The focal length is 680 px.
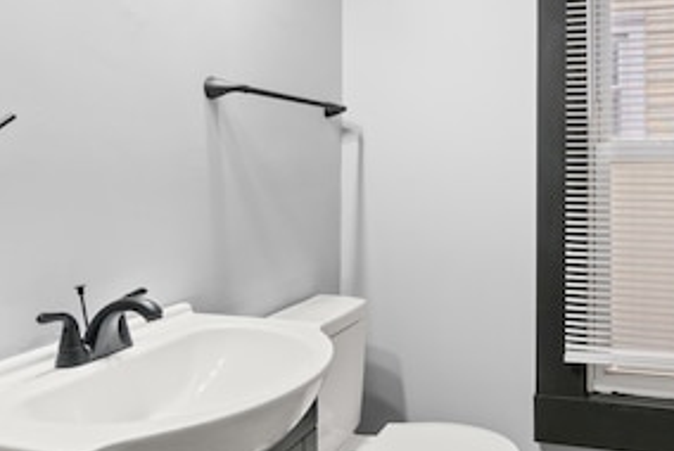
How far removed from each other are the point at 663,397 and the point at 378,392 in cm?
91

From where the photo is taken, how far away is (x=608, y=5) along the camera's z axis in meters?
1.88

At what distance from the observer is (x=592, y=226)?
194cm

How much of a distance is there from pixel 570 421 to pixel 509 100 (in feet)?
3.23

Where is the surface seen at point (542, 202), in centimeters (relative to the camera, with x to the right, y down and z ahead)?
(63, -7, 199)

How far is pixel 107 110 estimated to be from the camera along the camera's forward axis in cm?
144

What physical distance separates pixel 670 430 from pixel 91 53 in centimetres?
177

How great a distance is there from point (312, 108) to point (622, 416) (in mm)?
1314

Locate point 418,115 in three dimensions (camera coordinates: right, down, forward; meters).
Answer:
(0.28, -0.36, 2.18)

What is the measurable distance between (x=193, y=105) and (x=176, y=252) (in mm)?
348

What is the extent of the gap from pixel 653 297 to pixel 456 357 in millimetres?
641

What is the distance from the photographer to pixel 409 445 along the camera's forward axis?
1.87 m

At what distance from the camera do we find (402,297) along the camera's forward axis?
2.26 m

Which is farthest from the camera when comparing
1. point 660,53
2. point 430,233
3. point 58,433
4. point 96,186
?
point 430,233

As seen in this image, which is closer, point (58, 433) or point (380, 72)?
point (58, 433)

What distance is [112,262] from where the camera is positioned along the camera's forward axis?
4.83 feet

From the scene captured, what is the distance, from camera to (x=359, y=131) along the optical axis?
2288 mm

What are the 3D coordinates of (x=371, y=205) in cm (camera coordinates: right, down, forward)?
(13, -7, 228)

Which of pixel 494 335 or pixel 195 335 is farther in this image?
pixel 494 335

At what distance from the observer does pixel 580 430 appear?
6.52ft

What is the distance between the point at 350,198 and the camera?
2.32m

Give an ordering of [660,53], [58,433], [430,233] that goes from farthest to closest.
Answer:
[430,233]
[660,53]
[58,433]

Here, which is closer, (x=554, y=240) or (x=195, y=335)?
(x=195, y=335)
